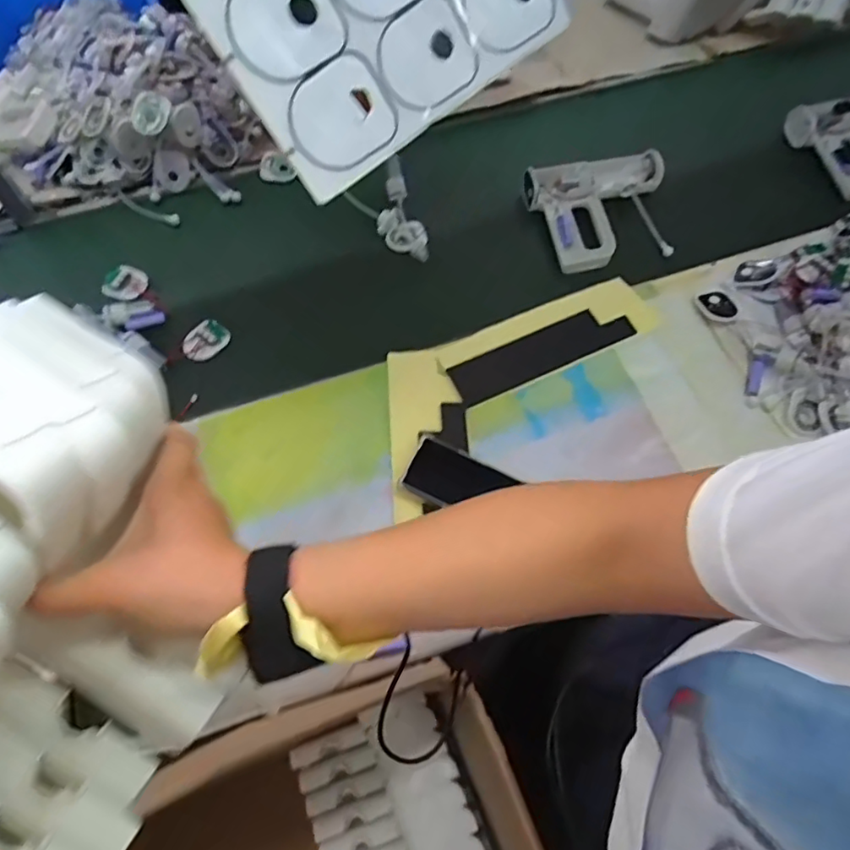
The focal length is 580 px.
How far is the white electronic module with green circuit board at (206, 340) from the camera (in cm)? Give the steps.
Endpoints: (186, 358), (224, 326)
Actual size: about 6.7 cm
Apparent size = sqrt((224 - 186)^2 + (358 - 326)^2) = 50 px
Distance = focal length * actual size / apparent size = 580 * 6.7 / 50 = 77.7 cm
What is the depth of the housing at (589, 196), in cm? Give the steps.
Endpoints: (523, 193), (665, 170)
Actual size: about 21.6 cm
Apparent size = sqrt((665 - 523)^2 + (193 - 170)^2) = 144 px
Distance = focal length * actual size / apparent size = 580 * 21.6 / 144 = 87.0 cm
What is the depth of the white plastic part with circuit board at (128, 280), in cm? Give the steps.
Endpoints: (101, 285), (149, 285)
Actual size: about 6.8 cm
Apparent size = 149 - 101 = 48 px
Distance = focal length * actual size / apparent size = 580 * 6.8 / 48 = 82.2 cm
